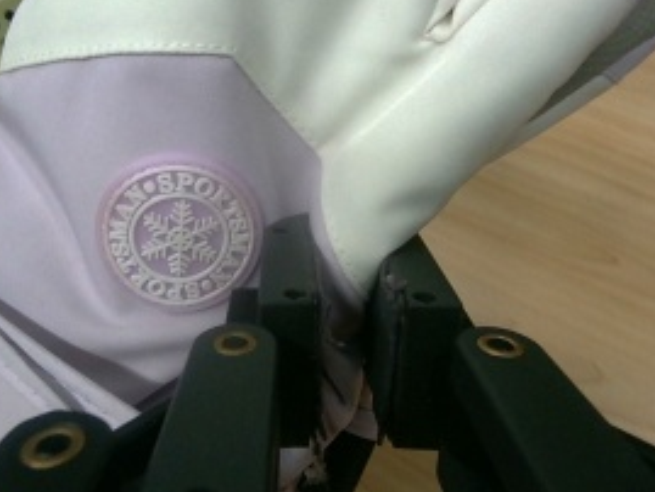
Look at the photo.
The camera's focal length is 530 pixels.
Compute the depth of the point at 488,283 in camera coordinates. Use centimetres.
28.6
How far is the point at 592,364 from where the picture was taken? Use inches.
10.0
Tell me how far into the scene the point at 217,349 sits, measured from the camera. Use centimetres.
6.8
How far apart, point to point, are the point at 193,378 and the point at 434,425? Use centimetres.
4.0
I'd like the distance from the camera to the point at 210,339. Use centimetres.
7.0
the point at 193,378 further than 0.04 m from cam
Yes
